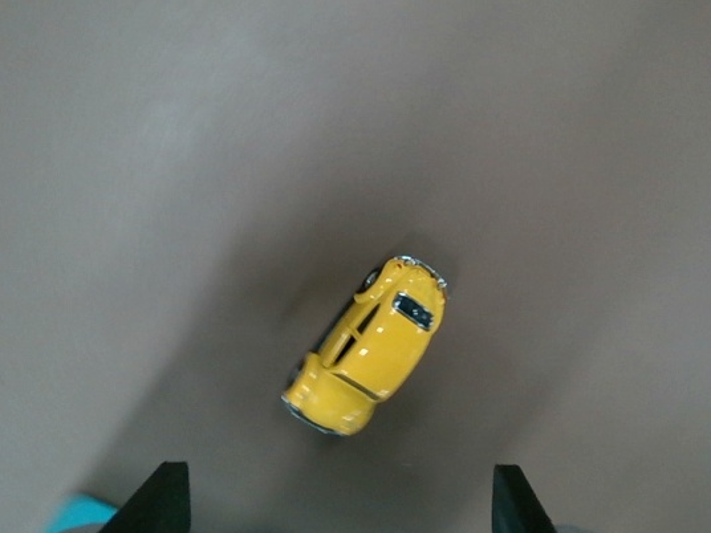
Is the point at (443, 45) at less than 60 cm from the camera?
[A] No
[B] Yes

[B]

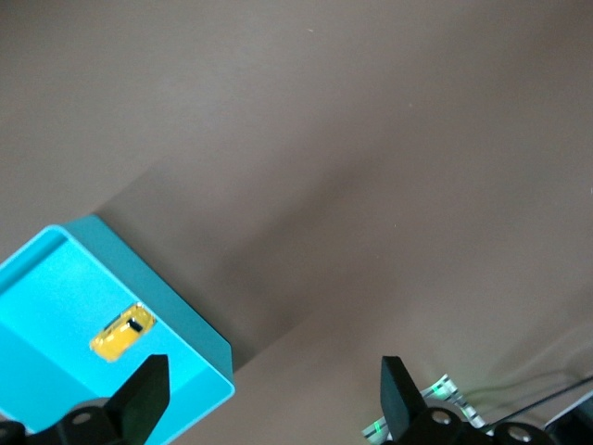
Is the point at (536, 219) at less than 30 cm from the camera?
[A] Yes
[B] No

[B]

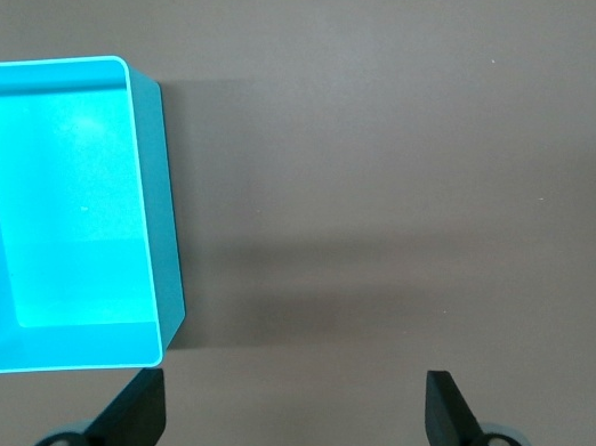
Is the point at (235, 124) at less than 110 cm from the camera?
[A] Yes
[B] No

[A]

